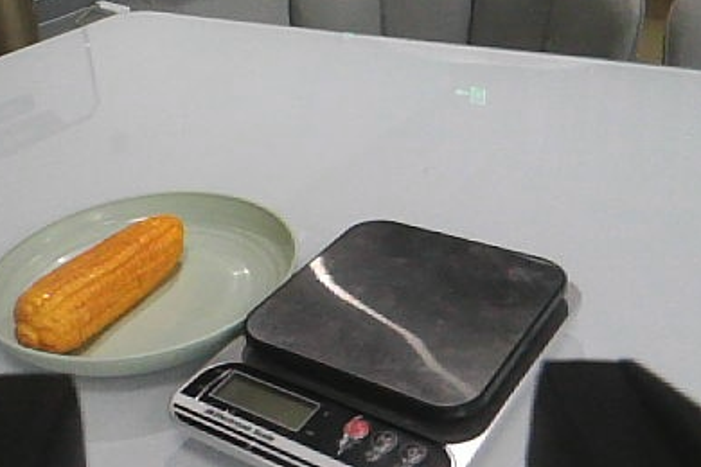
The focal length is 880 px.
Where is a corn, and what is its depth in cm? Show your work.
Location: (88, 291)
Opposite edges: (81, 254), (124, 314)
Size in pixels = √((124 − 81)² + (314 − 254)²) = 74 px
True size ≈ 4.4 cm
Distance = focal length × true size ÷ size in pixels = 880 × 4.4 ÷ 74 = 52.3 cm
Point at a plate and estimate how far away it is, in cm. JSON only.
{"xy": [238, 259], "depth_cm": 58.7}
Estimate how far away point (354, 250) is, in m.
0.526
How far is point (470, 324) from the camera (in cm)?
45.0
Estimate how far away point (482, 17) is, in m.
1.254
